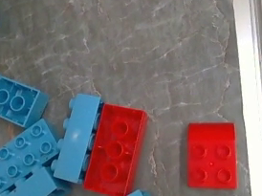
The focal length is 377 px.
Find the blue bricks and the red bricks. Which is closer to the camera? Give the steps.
Blue bricks: pixel (4, 96), depth ≈ 31.8 cm
Red bricks: pixel (114, 149), depth ≈ 27.5 cm
Compare the depths: 27.5 < 31.8
Closer to the camera: red bricks
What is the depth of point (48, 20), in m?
0.344
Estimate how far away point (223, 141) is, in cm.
25.4
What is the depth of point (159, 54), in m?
0.305
